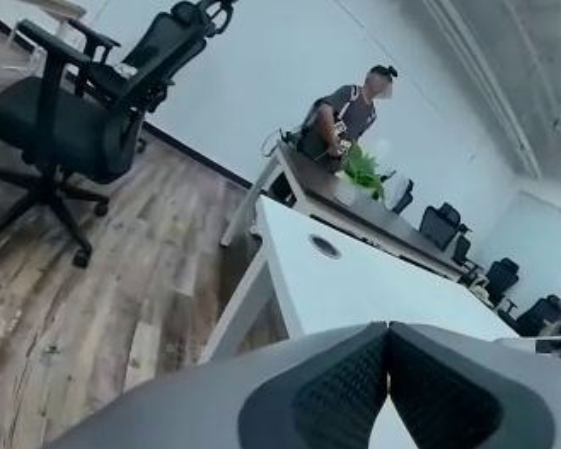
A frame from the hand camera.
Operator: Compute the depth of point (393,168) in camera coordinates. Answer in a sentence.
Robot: From the lens, point (393,168) is about 3082 millimeters away.
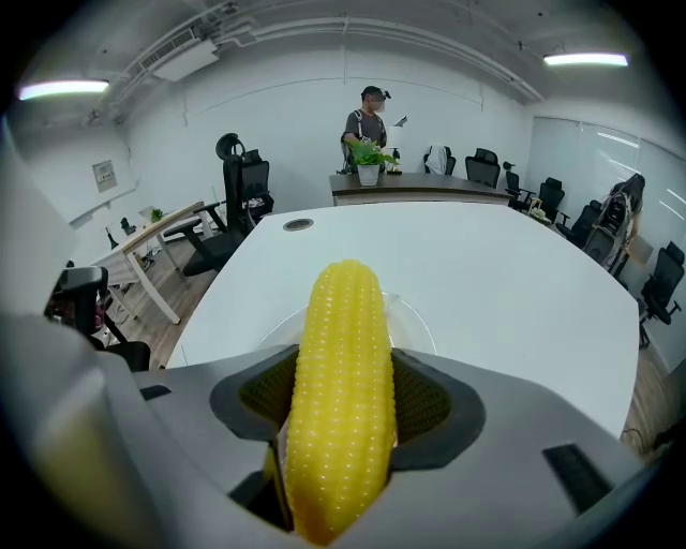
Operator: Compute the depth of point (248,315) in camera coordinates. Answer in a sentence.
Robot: From the lens, point (248,315) is about 161 millimeters away.
